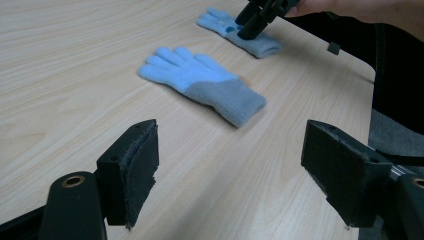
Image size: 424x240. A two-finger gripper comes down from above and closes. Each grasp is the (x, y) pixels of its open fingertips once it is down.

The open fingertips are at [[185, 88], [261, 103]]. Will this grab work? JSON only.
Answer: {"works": false, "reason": "finger_hits_object"}

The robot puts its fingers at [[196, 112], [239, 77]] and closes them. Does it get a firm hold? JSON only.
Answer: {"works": true}

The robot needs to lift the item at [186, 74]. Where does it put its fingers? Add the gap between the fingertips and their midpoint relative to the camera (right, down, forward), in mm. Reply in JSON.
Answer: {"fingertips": [[182, 101], [222, 64]], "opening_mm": 90, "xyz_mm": [-7, -43, 240]}

